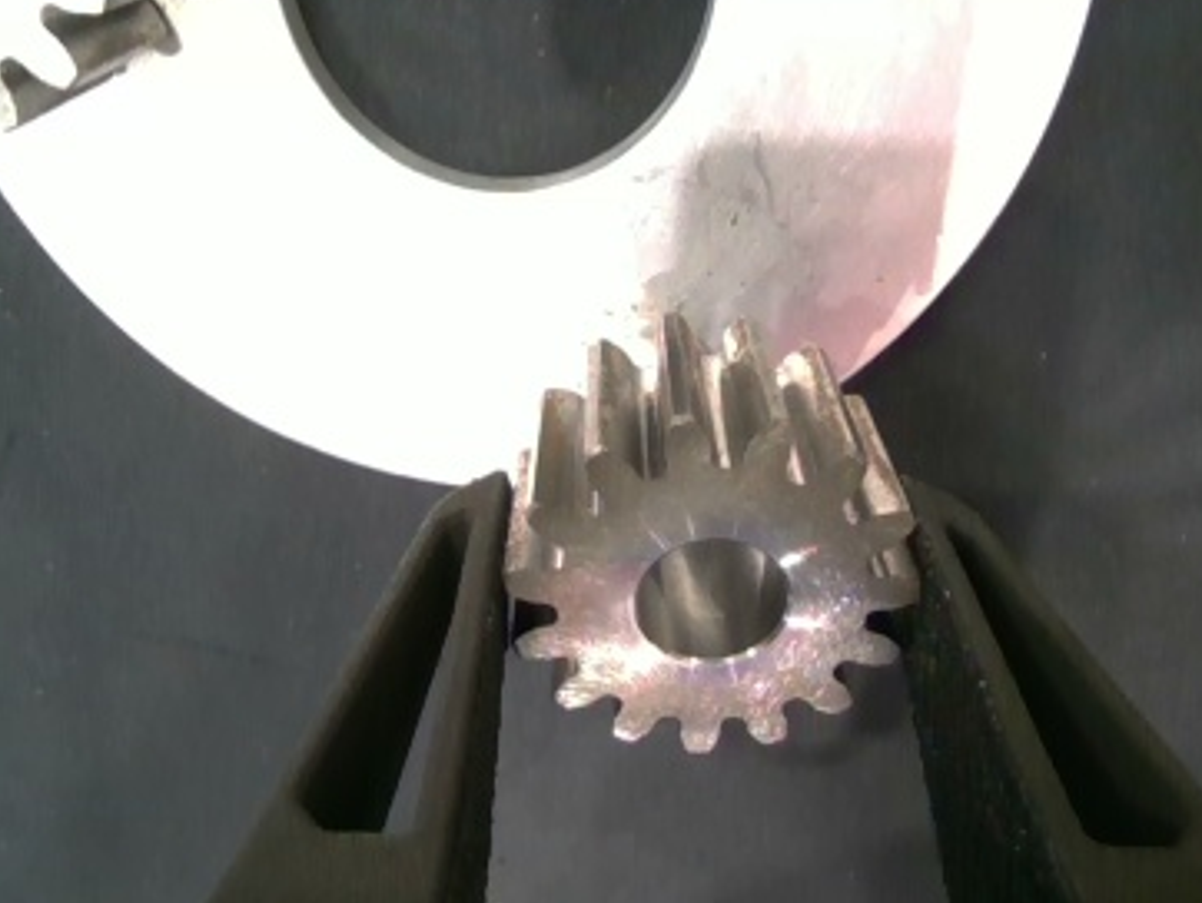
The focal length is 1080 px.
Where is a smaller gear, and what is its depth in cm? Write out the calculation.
Location: (718, 589)
Edge pixels: (684, 746), (747, 333)
Size in pixels = √((747 - 684)² + (746 - 333)²) = 418 px
Physical size ≈ 4.6 cm
Depth = focal length · physical size / size in pixels = 1080 · 4.6 / 418 = 11.9 cm
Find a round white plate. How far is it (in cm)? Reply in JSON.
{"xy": [542, 250], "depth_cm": 14.4}
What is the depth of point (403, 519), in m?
0.172
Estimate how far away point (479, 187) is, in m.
0.140
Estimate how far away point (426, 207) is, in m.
0.141
